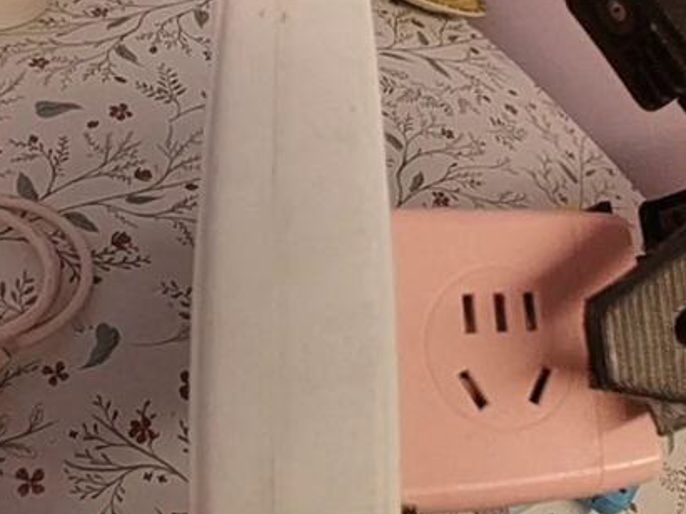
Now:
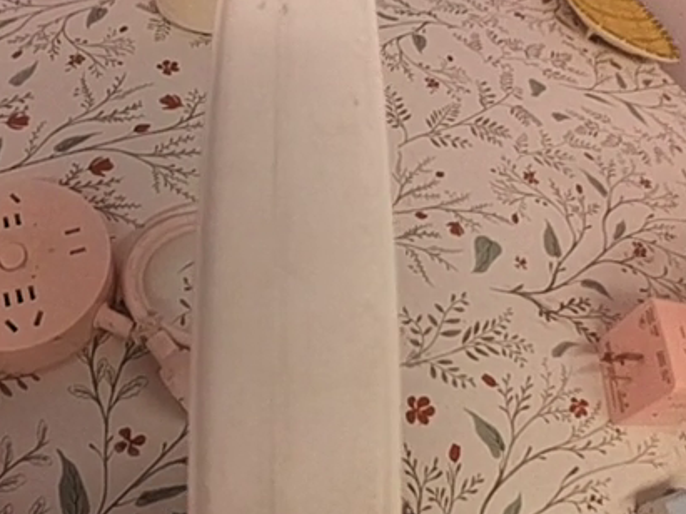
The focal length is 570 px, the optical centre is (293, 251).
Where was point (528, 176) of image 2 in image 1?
hidden
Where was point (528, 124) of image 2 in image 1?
hidden
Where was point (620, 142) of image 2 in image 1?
[418, 96]
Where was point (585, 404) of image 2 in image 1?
hidden
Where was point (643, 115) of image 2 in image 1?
[446, 69]
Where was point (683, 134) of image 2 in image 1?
[492, 84]
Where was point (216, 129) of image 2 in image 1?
moved
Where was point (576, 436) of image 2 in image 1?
hidden
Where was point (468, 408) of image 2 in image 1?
hidden
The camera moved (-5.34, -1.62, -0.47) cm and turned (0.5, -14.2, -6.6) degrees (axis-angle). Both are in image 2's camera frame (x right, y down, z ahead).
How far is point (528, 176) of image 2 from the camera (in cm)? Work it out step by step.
Same point in image 1: hidden, so can't triangulate
Depth by eye ≈ 40.6 cm
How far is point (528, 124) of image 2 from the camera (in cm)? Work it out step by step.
Same point in image 1: hidden, so can't triangulate
Depth by eye ≈ 44.5 cm
